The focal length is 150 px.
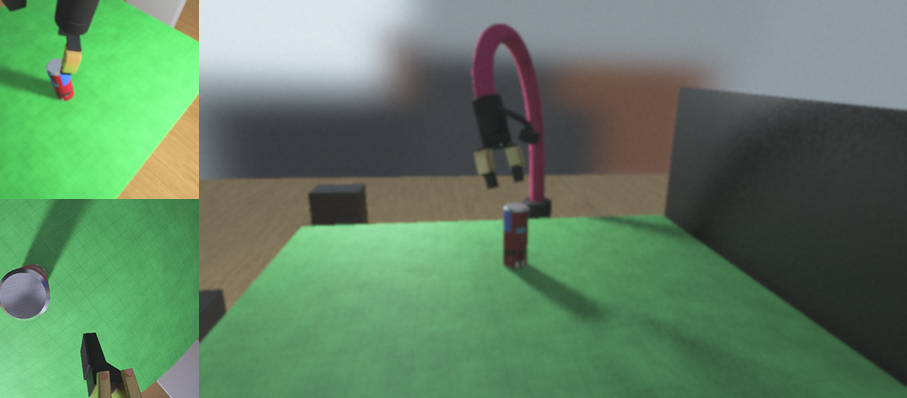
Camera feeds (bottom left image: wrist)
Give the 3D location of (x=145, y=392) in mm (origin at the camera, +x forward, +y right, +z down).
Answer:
(2010, 800, 1415)

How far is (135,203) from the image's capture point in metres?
0.281

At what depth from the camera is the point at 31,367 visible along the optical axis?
0.291m

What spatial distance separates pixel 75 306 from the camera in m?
0.289

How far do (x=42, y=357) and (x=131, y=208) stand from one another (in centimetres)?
36.9

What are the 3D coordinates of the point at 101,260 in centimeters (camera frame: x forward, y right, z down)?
(28.4, 0.5, -7.1)

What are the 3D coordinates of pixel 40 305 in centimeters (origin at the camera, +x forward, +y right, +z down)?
(13.4, -5.4, 0.6)

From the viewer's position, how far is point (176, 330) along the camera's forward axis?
42.1 cm

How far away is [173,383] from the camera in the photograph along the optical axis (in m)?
0.969

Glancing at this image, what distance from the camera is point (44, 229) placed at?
0.233 meters

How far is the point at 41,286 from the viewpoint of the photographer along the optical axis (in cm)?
13.0

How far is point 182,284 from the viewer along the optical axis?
0.382 m

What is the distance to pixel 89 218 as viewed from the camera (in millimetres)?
256

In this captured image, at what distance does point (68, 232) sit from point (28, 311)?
6.97 inches
